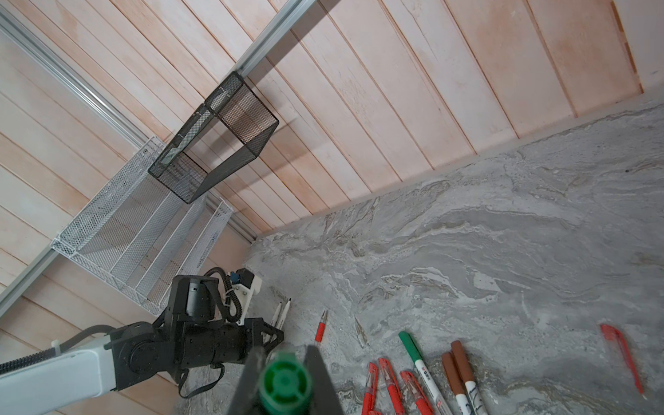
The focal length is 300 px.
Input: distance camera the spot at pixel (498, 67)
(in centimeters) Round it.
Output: Around 48 cm.
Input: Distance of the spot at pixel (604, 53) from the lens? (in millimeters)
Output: Around 447 mm.
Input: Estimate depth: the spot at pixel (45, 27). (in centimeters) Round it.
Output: Around 61 cm.
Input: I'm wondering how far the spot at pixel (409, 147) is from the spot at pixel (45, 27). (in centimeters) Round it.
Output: Around 91 cm.
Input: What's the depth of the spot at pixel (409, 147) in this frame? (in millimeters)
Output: Around 621 mm.
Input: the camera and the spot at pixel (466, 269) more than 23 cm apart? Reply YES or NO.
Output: YES.
